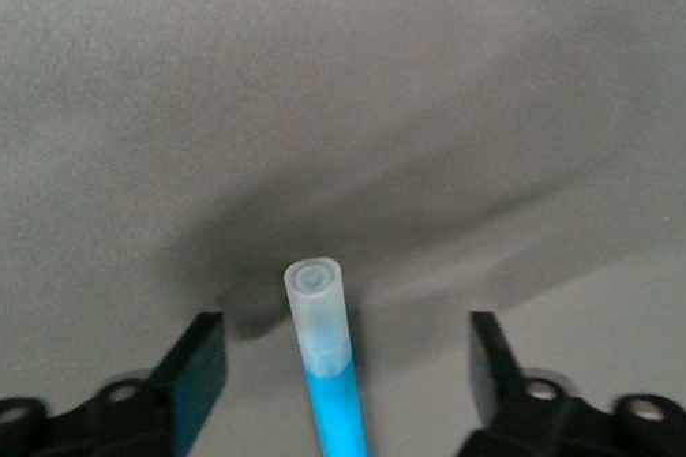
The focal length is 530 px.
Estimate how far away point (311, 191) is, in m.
0.138
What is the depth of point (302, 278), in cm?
14.3
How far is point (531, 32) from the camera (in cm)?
12.4
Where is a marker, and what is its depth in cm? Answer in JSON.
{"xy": [314, 280], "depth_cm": 14.2}
